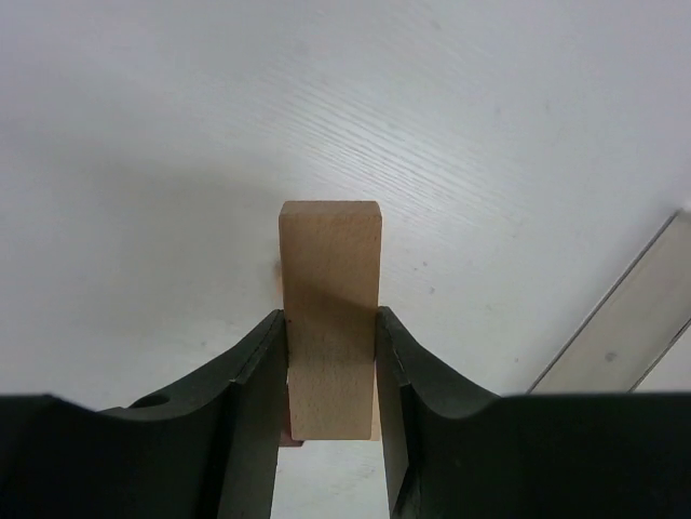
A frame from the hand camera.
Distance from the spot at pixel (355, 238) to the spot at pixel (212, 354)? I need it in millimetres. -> 172 mm
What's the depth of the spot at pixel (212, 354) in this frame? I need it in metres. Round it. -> 0.26 m
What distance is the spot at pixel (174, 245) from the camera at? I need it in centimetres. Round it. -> 24 cm
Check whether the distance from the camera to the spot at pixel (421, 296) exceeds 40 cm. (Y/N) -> N
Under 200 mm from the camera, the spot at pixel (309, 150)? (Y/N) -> N
